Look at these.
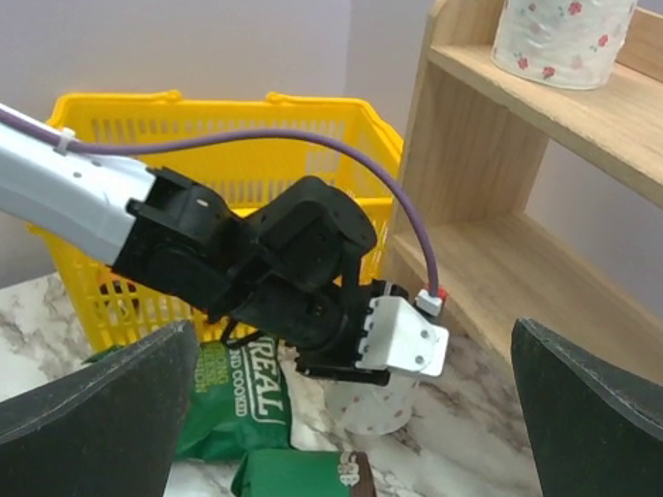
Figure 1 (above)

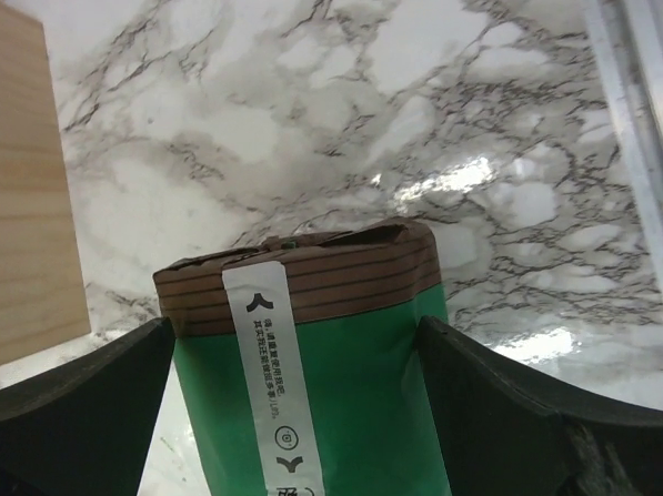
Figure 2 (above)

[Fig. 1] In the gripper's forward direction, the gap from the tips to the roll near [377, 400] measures 16.7 centimetres.
